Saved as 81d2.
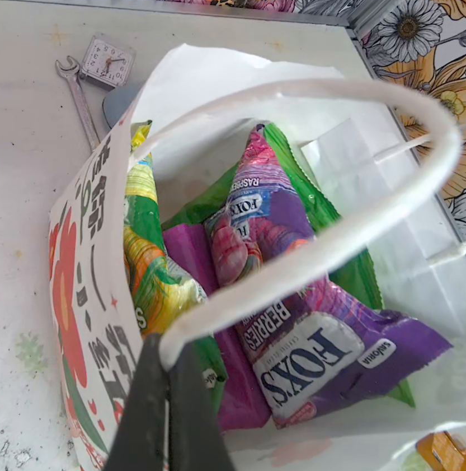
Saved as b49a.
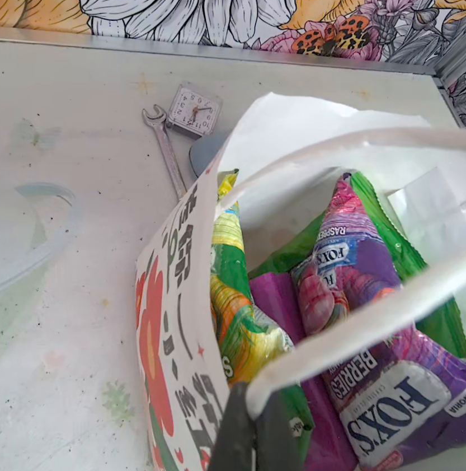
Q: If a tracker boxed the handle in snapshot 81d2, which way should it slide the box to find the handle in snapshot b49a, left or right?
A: Right.
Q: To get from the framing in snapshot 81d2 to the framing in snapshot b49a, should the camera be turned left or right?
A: Left.
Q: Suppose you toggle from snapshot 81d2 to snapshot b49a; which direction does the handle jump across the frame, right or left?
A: Right.
